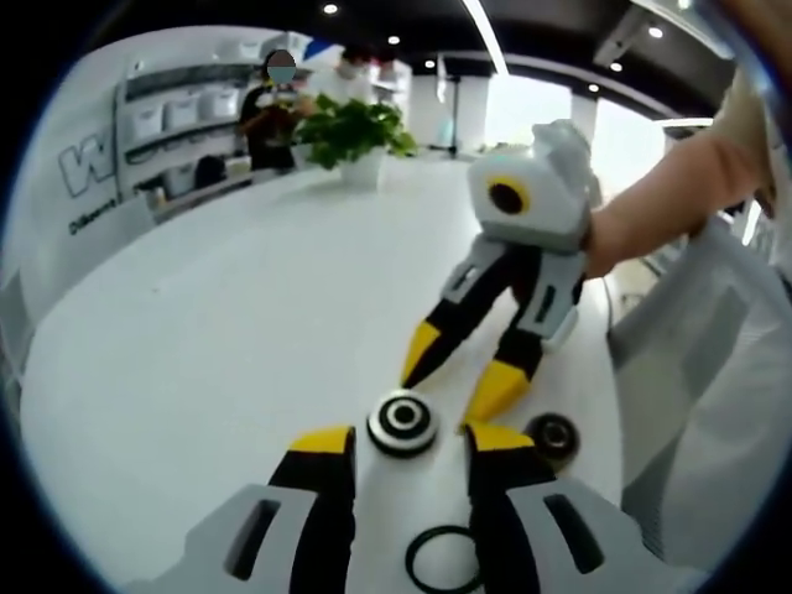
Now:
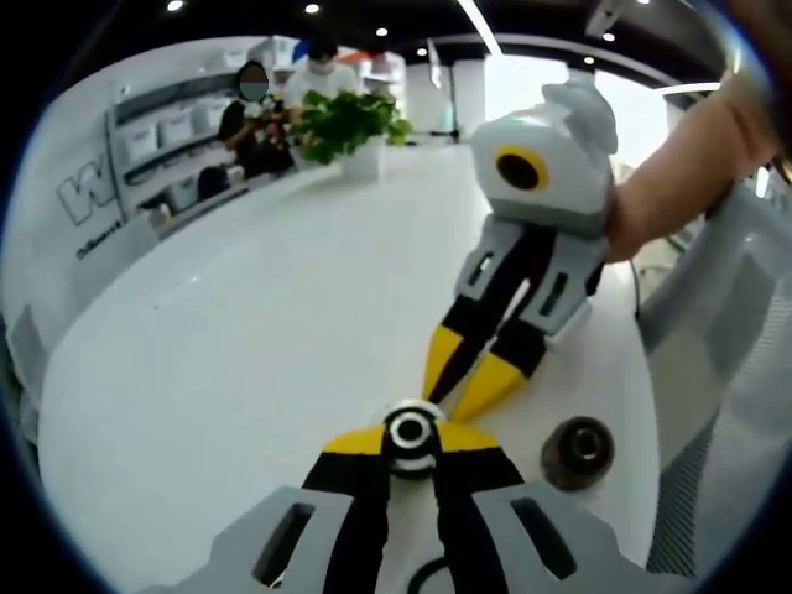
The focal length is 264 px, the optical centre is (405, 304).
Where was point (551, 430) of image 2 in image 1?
[526, 422]
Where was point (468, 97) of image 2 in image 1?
[470, 113]
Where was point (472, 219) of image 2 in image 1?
[462, 234]
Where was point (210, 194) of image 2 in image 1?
[207, 184]
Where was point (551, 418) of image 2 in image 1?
[525, 414]
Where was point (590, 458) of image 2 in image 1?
[559, 446]
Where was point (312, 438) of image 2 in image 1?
[314, 419]
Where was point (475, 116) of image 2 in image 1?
[474, 134]
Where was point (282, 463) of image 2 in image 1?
[285, 440]
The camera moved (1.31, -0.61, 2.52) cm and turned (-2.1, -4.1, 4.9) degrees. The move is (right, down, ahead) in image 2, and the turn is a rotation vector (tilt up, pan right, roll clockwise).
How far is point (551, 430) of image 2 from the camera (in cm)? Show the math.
Same point in image 1: (526, 422)
Lens distortion: too large to triangulate
Depth ≈ 12.6 cm
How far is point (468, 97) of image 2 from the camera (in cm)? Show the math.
Same point in image 1: (470, 113)
Lens distortion: too large to triangulate
Depth ≈ 372.3 cm
